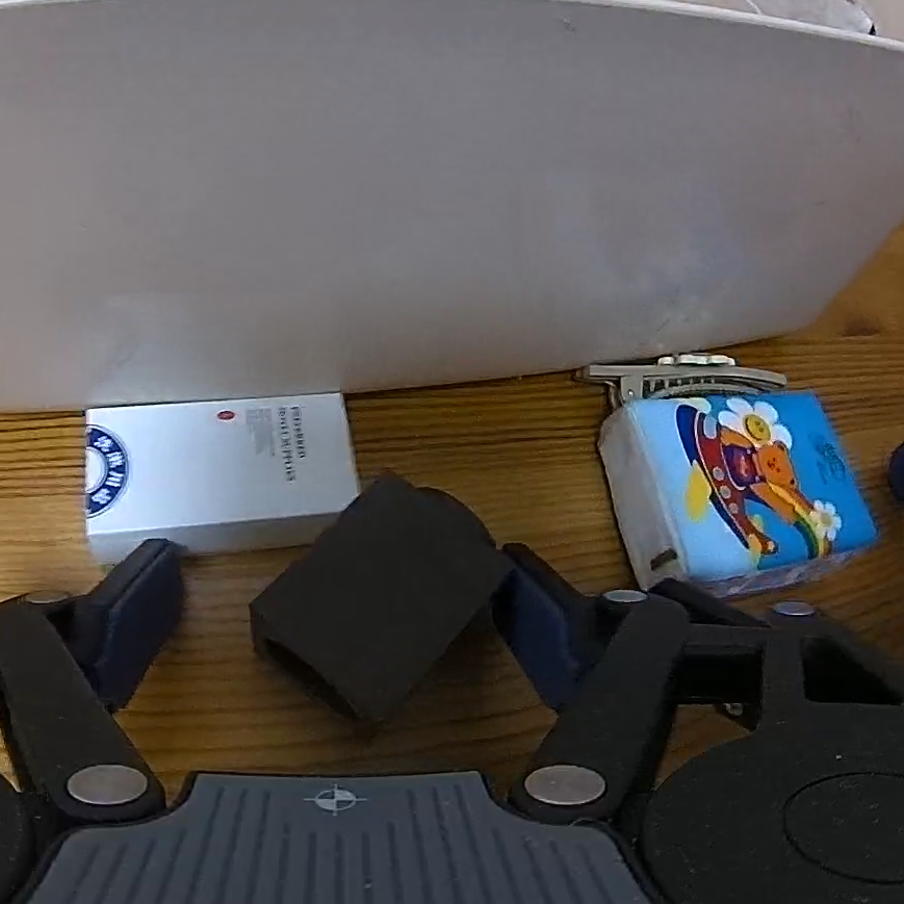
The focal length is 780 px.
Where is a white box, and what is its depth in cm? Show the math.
Pixel: (221, 489)
Edge pixels: (85, 487), (355, 466)
Size in the image = sqrt((355 - 85)^2 + (487 - 466)^2) = 271 px
Physical size: about 5.9 cm
Depth = focal length * physical size / size in the image = 780 * 5.9 / 271 = 17.0 cm
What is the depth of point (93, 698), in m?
0.075
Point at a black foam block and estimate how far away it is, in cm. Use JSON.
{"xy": [377, 603], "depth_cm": 12.9}
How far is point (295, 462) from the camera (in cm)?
16.6
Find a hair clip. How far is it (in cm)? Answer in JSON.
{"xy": [683, 375], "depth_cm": 18.8}
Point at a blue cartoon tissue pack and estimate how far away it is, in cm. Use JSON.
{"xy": [746, 494], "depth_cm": 16.0}
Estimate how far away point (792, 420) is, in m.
0.174
